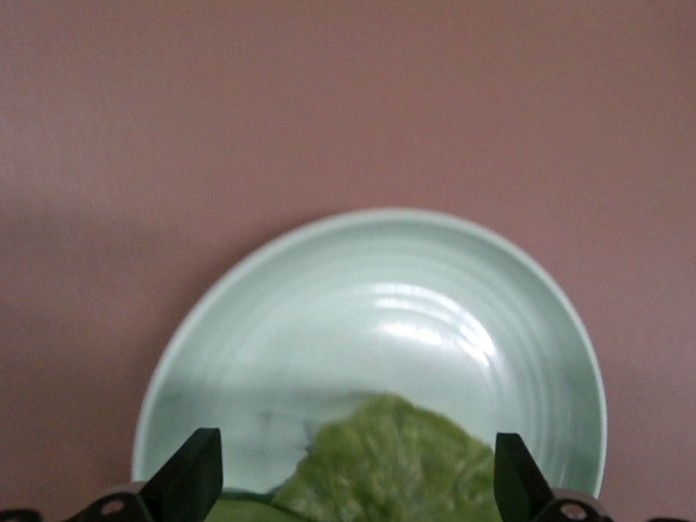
Q: to reach the mint green plate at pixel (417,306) do the jaws go right?
A: yes
Q: how far do the fingers have to go forward to get to the mint green plate
A: ~3.8 centimetres
Q: Vertical offset of the mint green plate w.r.t. gripper axis, gripper frame.
A: up by 4.7 centimetres
